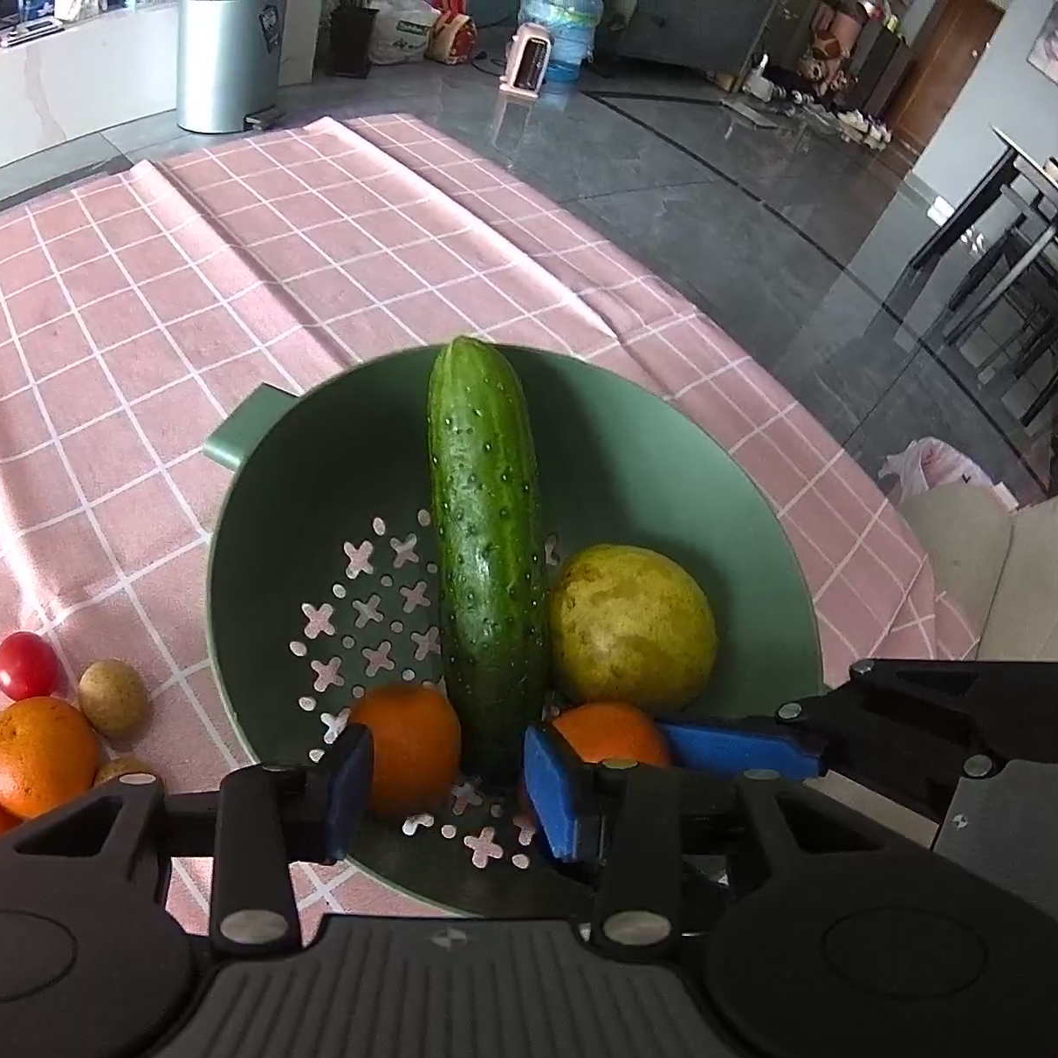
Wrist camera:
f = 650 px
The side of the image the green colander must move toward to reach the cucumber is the left.
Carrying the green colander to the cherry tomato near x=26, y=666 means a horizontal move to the left in the frame.
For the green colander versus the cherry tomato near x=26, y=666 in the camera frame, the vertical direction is up.
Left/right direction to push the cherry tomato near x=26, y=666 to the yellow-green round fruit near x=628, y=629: right.
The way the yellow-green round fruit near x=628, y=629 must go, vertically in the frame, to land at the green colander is up.
